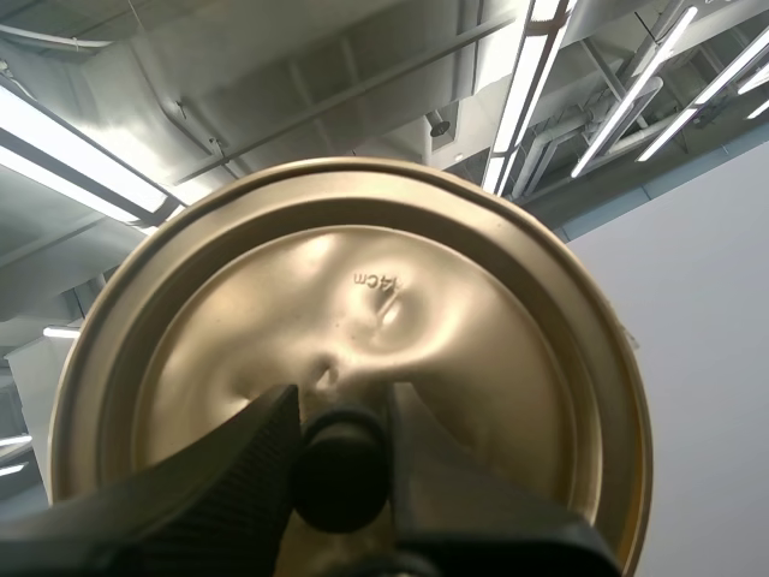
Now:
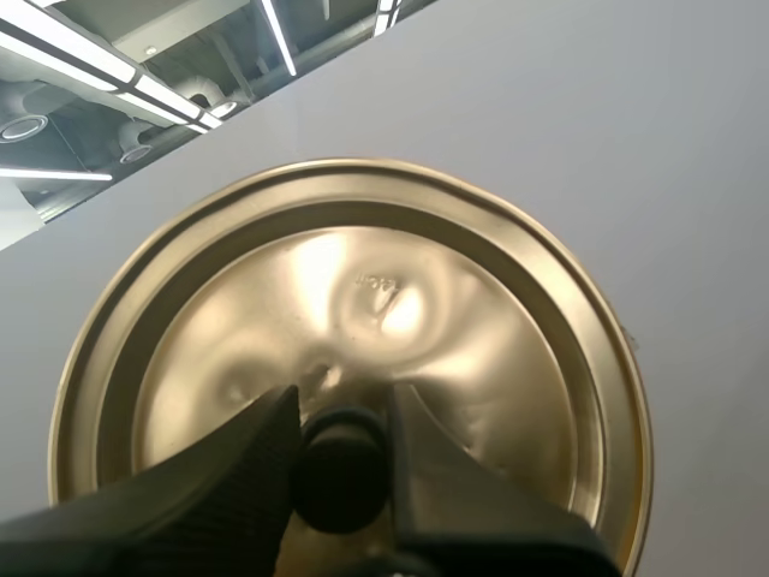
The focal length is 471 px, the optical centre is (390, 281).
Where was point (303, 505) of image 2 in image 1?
on the gripper
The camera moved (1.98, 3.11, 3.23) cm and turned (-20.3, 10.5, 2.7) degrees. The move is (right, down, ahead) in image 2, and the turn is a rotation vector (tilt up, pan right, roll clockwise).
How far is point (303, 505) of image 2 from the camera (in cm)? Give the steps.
Match in image 1: it moves with the camera, so can't triangulate
Depth by eye ≈ 11.3 cm
